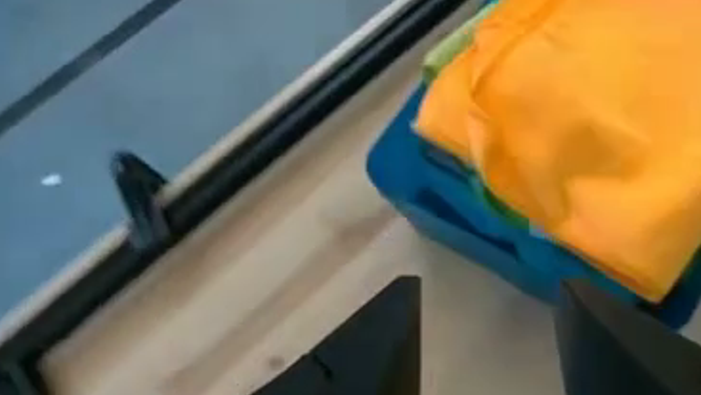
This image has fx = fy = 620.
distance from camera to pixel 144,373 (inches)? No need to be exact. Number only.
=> 16
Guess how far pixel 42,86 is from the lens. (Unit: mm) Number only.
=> 1861
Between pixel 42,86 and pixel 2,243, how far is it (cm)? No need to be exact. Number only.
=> 47
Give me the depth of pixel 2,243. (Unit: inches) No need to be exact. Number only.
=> 65
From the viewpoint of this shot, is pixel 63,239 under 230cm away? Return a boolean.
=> true
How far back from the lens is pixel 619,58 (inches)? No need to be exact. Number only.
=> 12
